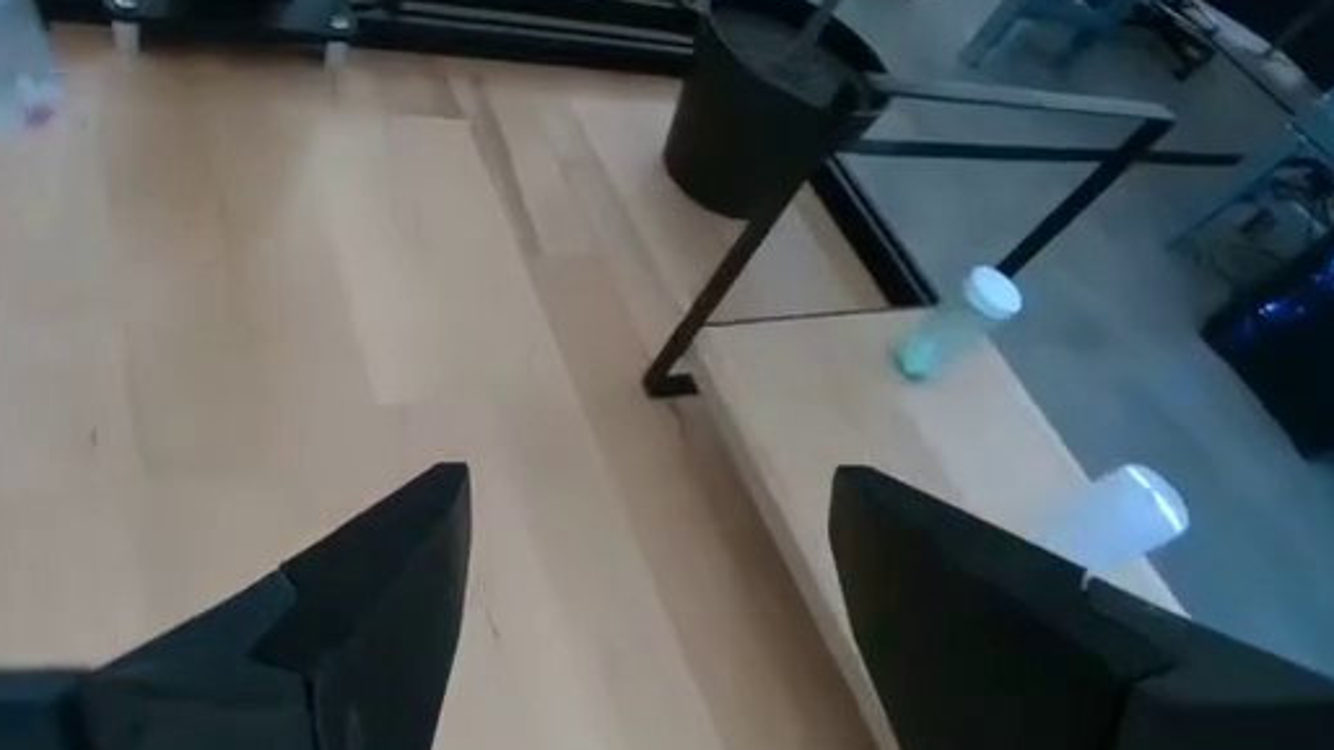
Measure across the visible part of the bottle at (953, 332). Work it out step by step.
Physical size ~ 6.8 cm
Endpoints: (908, 378), (1009, 277)
Size in the image = sqrt((1009 - 908)**2 + (378 - 277)**2) = 143 px
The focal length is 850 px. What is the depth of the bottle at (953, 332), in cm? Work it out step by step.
Depth = focal length * physical size / size in the image = 850 * 6.8 / 143 = 40.4 cm
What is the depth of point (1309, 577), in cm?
194.9
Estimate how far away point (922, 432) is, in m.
0.402
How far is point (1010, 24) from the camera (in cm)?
307.7
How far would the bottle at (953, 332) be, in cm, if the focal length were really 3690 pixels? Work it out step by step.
Depth = focal length * physical size / size in the image = 3690 * 6.8 / 143 = 175.5 cm
